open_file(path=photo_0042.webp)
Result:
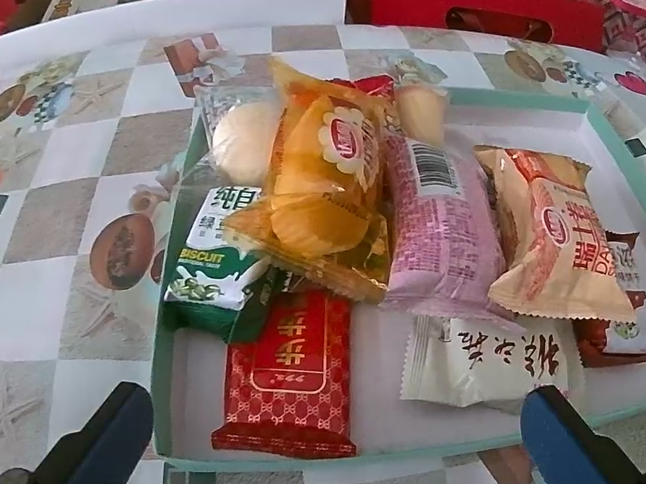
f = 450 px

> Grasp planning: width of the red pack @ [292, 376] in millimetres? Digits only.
54
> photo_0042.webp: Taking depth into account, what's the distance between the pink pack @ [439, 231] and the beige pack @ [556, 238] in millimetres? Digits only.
47
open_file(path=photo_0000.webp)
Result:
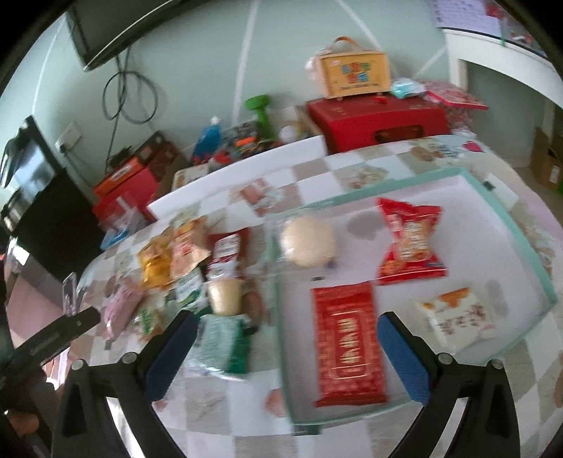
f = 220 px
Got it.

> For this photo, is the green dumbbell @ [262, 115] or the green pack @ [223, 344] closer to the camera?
green pack
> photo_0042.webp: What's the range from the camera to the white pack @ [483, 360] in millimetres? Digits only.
182
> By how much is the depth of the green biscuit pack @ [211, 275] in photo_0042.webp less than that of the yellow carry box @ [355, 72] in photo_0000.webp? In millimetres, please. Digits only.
227
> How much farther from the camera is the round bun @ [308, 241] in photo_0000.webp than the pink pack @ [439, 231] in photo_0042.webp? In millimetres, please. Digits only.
41
